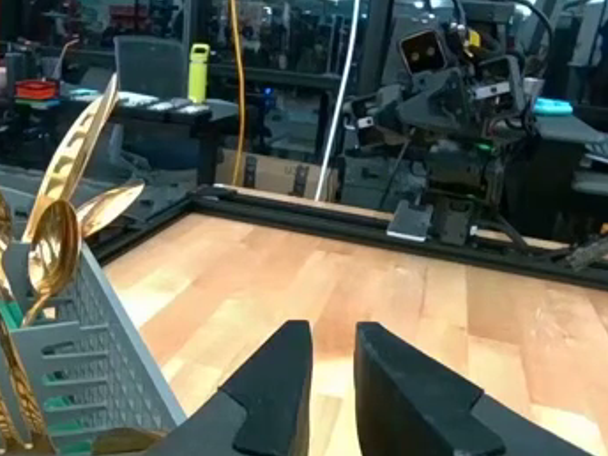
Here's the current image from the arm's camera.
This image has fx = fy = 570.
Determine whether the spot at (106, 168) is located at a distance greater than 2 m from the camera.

yes

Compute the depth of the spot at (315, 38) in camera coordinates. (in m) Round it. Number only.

3.56

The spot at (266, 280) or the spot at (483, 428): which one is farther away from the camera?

spot at (266, 280)

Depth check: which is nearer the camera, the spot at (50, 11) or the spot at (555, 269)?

spot at (555, 269)

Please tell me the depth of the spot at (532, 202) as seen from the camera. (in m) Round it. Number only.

1.09

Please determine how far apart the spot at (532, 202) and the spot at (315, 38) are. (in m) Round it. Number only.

2.73

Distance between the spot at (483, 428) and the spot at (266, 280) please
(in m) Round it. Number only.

0.57

